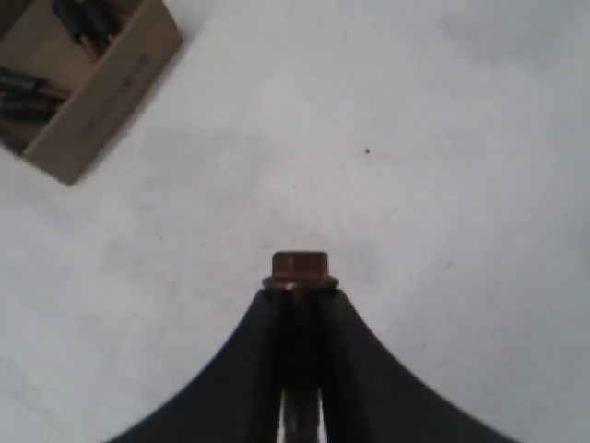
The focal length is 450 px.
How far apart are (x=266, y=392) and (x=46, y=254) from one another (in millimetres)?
308

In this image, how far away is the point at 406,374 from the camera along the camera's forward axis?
0.077 metres

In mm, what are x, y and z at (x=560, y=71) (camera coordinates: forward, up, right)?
(268, 76, 155)

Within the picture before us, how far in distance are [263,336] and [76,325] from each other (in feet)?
0.884

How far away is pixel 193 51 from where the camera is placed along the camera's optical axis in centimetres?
33.7

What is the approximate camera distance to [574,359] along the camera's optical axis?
0.241 metres

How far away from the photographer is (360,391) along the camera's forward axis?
0.234ft

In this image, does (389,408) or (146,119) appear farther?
(146,119)

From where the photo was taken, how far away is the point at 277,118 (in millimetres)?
308

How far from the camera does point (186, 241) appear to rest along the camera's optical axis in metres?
0.306

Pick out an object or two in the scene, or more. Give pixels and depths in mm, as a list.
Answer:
- rusty brown bolt (299, 267): 109 mm
- box (100, 102): 316 mm

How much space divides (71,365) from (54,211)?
109mm

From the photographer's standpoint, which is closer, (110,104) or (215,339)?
(215,339)

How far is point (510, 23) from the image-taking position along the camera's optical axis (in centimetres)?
28.0

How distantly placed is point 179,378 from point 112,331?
2.28 inches

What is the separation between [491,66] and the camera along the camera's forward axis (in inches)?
10.96

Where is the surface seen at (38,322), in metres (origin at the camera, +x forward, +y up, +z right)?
(0.318, -0.084, -0.178)
